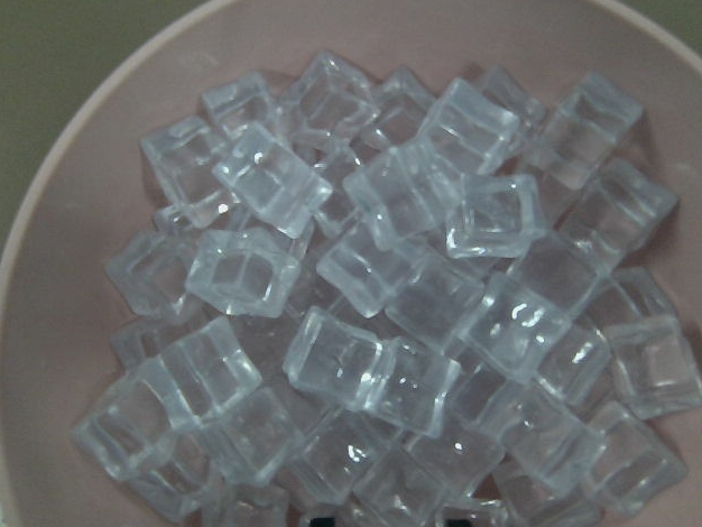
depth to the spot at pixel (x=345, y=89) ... 16.9 centimetres
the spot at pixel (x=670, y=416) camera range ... 15.2 centimetres
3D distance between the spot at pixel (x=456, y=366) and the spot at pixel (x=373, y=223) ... 4.9 centimetres
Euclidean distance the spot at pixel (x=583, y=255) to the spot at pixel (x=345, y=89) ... 9.1 centimetres
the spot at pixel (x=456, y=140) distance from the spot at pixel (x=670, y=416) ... 10.3 centimetres
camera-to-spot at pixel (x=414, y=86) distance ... 17.3 centimetres
